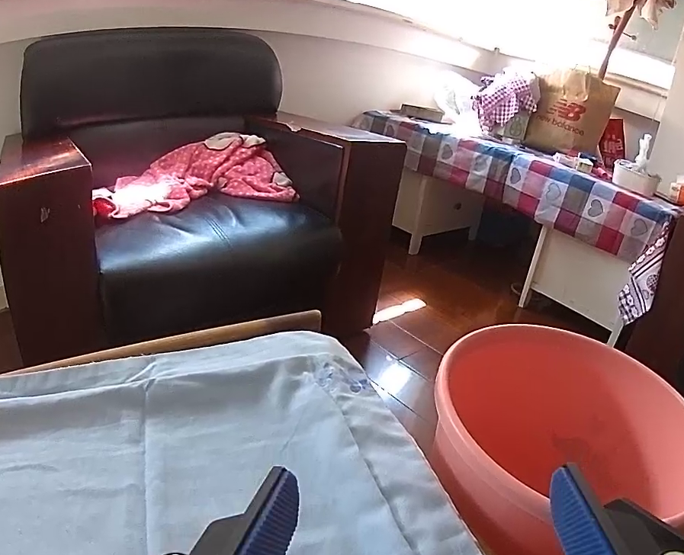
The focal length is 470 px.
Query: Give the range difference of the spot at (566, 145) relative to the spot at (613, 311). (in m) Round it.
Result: The distance from the camera to the spot at (566, 145) exceeds that to the spot at (613, 311) by 0.30 meters.
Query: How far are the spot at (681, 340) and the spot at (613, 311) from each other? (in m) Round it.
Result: The distance separating the spot at (681, 340) and the spot at (613, 311) is roughly 0.27 meters.
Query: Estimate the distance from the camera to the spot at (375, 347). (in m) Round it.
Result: The spot at (375, 347) sits 1.27 meters from the camera.
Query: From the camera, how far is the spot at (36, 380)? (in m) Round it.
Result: The image puts the spot at (36, 380) at a depth of 0.30 meters.
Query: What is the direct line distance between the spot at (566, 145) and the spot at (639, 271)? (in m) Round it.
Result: The distance separating the spot at (566, 145) and the spot at (639, 271) is roughly 0.68 meters.
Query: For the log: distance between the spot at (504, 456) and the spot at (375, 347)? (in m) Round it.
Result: The segment joining the spot at (504, 456) and the spot at (375, 347) has a length of 0.86 meters.
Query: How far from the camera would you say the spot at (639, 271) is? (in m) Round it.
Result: The range from the camera to the spot at (639, 271) is 1.15 meters.
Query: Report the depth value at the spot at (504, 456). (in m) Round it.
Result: Relative to the camera, the spot at (504, 456) sits at a depth of 0.41 meters.
